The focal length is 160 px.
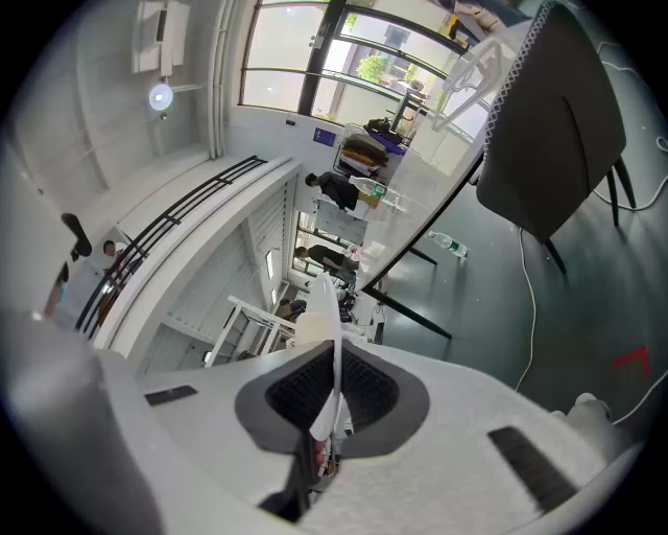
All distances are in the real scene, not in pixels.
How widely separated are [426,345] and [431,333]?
101 millimetres

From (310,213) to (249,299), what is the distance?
3.129 meters

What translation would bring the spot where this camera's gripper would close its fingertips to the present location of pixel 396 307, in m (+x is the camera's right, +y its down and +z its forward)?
(0.336, 0.187, 0.689)

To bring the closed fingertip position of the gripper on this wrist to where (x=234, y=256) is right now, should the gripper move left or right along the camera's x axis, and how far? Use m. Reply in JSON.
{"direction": "left", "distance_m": 2.055}

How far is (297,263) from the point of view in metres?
5.813

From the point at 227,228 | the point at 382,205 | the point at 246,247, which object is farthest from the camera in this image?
the point at 246,247

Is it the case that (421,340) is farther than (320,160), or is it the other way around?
(320,160)

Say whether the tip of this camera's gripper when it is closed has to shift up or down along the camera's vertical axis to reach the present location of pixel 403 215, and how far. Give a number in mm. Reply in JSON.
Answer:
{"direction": "up", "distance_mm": 221}

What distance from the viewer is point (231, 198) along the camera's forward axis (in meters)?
2.155

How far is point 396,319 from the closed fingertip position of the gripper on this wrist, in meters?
1.790

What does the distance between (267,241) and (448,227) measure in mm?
4162

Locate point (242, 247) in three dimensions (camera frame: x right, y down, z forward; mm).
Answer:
(-1980, -341, 3083)

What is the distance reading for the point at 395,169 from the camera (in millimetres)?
2846

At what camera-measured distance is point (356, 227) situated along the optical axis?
12.751 ft

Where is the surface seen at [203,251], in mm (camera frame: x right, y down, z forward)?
(-1680, -149, 1655)

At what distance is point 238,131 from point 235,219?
300.2 centimetres

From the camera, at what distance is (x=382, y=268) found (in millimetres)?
546

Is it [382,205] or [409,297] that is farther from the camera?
[409,297]

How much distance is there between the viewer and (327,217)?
3933mm

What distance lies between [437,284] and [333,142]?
3.346 meters

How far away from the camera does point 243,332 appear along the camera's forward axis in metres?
1.792

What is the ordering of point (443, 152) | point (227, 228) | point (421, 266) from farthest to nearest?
1. point (227, 228)
2. point (421, 266)
3. point (443, 152)

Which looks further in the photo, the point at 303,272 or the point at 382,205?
the point at 303,272

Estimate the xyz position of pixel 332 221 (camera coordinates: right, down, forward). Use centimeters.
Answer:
(-6.4, -108.1, 395.7)

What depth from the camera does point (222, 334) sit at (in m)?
1.278

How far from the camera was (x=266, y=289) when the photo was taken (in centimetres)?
510.9

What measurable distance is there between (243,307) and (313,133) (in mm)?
3543
